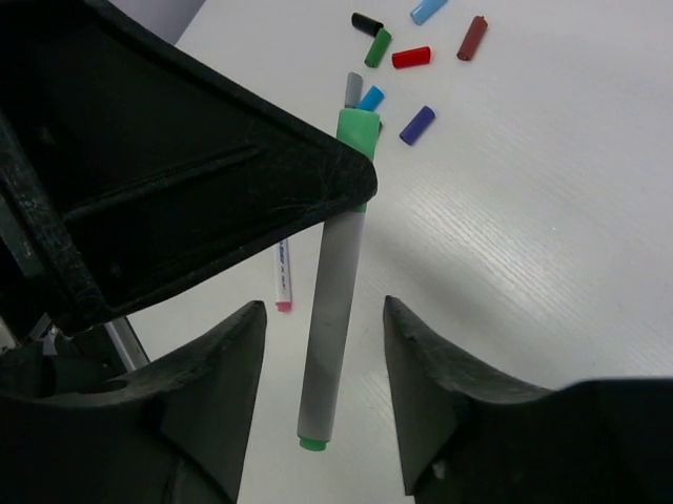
### Measure how much further back the spot at [623, 270] is relative to the spot at [267, 222]. Use centimeters. Number only.
13.1

### Does the spot at [201, 254] fall at a range of less than 8cm from the camera?
No

### Report the depth value at the spot at [558, 351]. Use centimeters. Number only.
25.0

### ok so the spot at [284, 245] and the spot at [358, 230], which one is further away from the camera in this shot
spot at [284, 245]

### For this image, determine the depth of the spot at [555, 188]. Use centimeters. Number only.
26.9

### distance from the spot at [555, 188] to the spot at [267, 222], in centimeters? Number only.
22.8

### how far the spot at [623, 270] from the spot at [284, 245]
Use centimeters. Number only.
24.5

